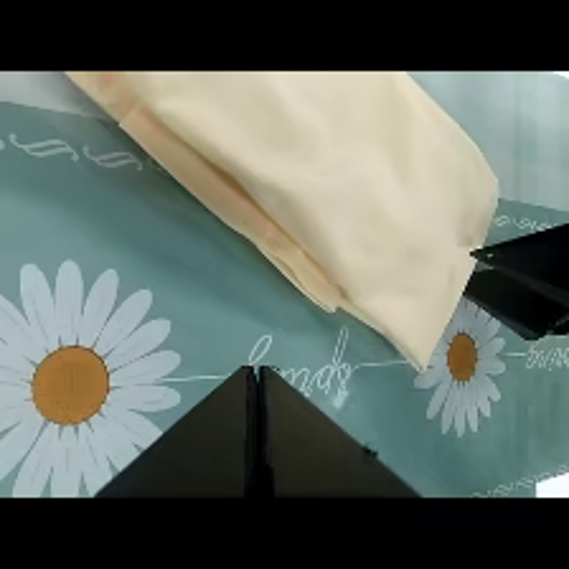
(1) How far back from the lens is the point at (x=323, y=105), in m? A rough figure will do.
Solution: 0.36 meters
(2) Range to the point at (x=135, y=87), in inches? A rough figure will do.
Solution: 12 inches
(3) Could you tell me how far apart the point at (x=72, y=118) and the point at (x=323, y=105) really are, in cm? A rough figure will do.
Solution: 14 centimeters
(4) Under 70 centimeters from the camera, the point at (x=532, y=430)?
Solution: Yes
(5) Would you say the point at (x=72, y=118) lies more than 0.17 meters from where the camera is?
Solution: Yes
